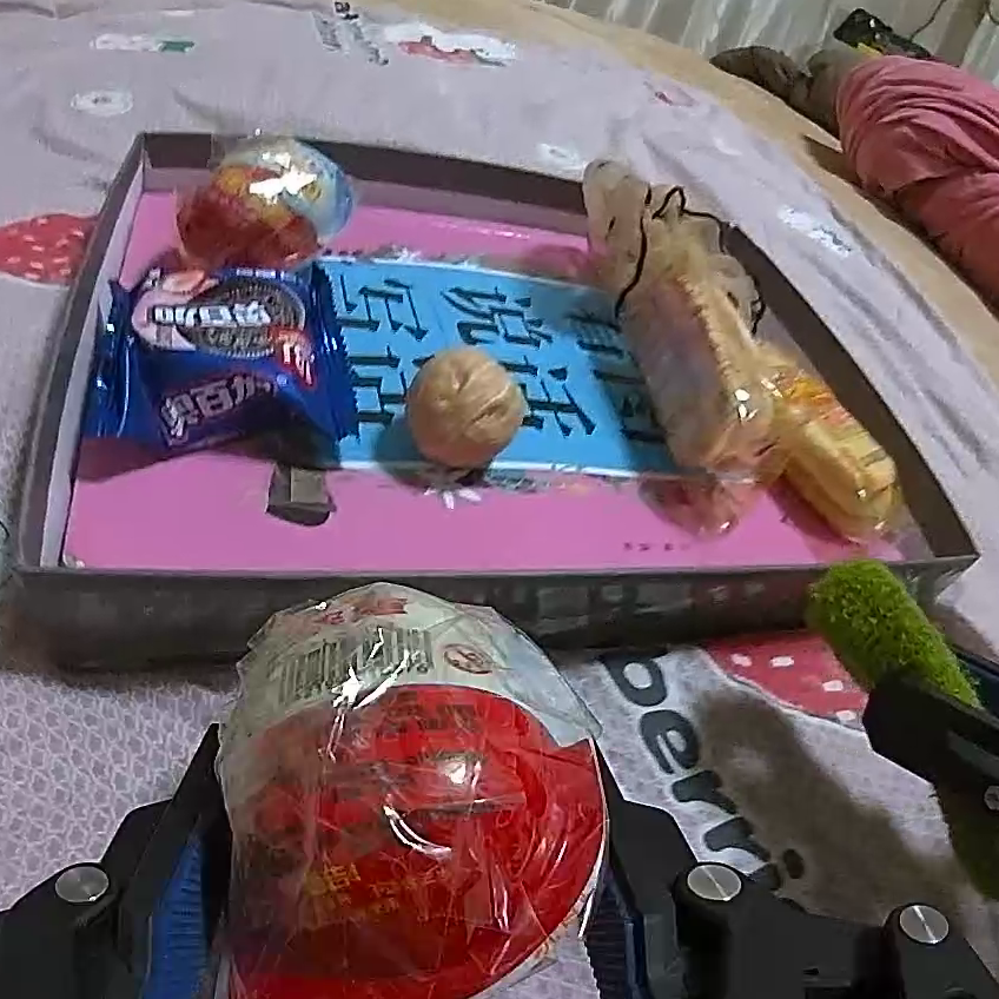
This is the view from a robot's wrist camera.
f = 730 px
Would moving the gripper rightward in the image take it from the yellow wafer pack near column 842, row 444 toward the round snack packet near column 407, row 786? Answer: no
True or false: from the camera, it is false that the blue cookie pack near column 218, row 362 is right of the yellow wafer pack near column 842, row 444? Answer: true
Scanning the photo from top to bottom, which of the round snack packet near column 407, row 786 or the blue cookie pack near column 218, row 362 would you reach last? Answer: the round snack packet
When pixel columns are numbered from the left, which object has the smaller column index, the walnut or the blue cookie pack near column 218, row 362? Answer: the blue cookie pack
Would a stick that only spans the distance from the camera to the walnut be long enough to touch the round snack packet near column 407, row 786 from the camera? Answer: yes
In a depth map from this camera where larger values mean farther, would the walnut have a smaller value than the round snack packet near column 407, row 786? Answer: no
